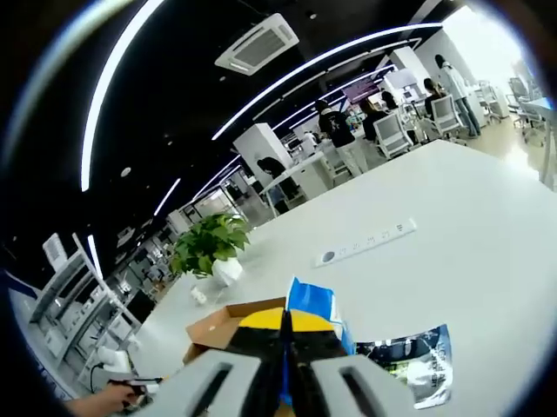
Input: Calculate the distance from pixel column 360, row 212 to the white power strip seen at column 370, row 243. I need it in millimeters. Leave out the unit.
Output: 194
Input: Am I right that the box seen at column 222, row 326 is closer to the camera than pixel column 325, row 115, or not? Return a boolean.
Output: true
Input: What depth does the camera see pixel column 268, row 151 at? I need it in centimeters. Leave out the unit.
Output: 533.4
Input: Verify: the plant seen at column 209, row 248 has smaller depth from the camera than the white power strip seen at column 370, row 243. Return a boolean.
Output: false
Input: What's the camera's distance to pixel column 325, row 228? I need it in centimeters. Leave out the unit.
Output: 66.3
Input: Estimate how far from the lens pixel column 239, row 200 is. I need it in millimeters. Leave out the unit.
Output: 5956
